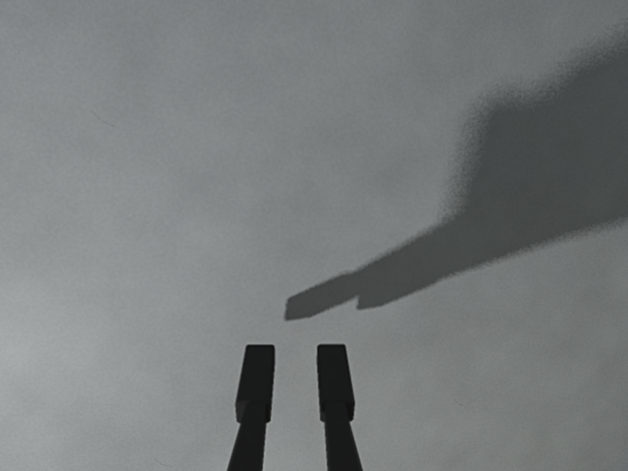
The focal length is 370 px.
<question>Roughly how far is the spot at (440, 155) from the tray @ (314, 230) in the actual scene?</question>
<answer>I get 4.9 cm.</answer>
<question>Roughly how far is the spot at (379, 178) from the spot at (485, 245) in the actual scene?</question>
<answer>I get 4.9 cm.</answer>
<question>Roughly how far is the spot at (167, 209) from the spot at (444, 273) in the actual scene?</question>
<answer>I get 9.6 cm.</answer>
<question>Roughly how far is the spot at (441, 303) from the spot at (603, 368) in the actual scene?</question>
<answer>I get 9.2 cm.</answer>
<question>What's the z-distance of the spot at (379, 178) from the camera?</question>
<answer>About 12.2 cm from the camera.</answer>
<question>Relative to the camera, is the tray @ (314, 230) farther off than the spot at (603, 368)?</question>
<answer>nope</answer>
